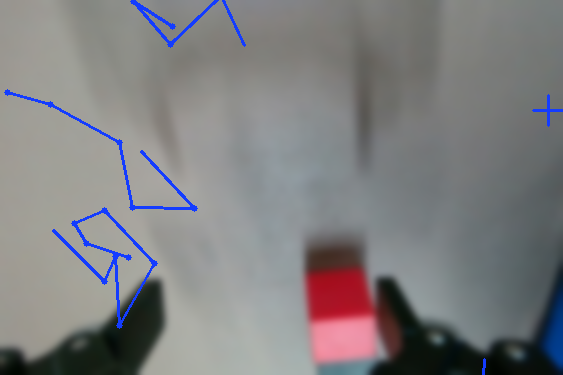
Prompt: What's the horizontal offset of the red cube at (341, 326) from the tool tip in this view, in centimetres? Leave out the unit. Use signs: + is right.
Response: 3.5

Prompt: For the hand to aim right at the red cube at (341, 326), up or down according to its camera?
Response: down

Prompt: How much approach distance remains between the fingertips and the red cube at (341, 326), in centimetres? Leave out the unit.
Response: 1.6

